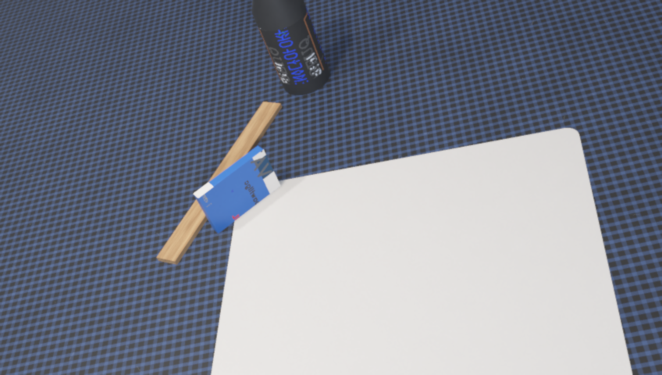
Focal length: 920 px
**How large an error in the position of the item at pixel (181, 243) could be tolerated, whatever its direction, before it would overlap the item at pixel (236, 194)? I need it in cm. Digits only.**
1.4

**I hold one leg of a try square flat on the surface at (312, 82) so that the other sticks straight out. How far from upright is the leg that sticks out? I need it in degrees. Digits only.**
89

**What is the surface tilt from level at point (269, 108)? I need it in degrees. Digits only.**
0

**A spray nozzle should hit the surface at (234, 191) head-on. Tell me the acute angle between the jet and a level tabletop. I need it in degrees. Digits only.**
0

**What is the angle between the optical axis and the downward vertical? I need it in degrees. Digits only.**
48

